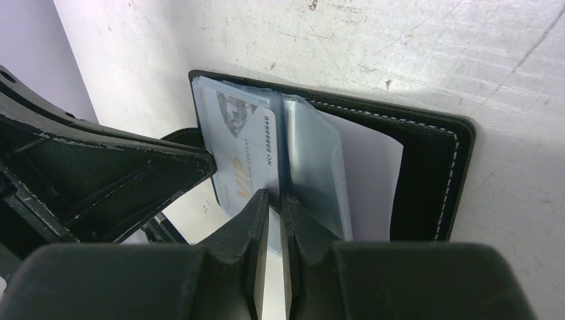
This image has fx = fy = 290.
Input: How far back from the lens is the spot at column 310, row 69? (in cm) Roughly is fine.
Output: 11cm.
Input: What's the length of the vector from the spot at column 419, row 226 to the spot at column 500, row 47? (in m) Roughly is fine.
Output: 0.06m.
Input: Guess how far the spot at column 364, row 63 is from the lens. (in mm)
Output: 95mm.
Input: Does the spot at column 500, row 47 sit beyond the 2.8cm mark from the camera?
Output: Yes.
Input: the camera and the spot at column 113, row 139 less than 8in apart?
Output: Yes.
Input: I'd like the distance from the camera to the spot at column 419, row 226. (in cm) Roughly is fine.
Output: 10cm.
